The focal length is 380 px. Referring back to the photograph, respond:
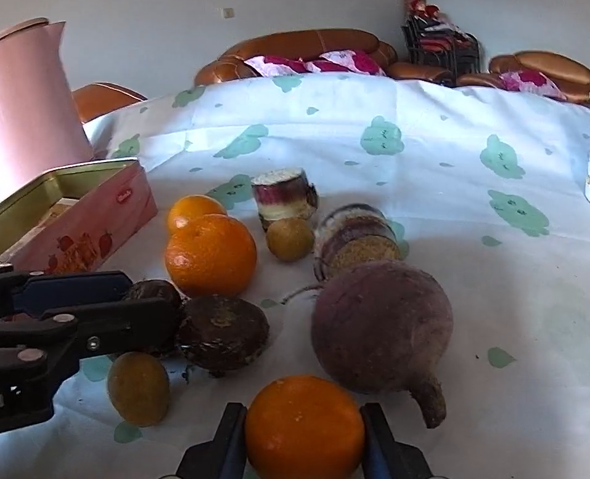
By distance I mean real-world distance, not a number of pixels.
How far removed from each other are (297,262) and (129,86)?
8.626 ft

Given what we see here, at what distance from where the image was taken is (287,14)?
9.518ft

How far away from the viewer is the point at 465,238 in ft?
0.705

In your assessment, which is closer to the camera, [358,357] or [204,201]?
[358,357]

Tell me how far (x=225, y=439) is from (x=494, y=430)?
0.096 m

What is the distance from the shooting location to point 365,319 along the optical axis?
113mm

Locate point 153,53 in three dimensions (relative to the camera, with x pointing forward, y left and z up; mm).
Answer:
(2328, 979, 1368)

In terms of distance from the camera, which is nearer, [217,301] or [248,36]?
[217,301]

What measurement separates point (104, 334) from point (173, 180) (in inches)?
10.08

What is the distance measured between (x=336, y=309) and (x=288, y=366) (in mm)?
45

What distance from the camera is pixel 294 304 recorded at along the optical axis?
0.592ft

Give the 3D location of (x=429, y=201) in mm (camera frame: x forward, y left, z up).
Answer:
(258, -95, 30)

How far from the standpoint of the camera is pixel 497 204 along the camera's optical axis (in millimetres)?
250

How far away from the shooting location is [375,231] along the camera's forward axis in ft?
0.547

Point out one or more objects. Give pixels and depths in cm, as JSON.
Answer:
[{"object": "table", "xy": [574, 336], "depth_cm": 14.1}]

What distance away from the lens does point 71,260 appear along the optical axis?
0.703 feet

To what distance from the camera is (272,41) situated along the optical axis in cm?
268.9

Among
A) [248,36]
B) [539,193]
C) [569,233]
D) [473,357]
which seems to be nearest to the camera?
[473,357]
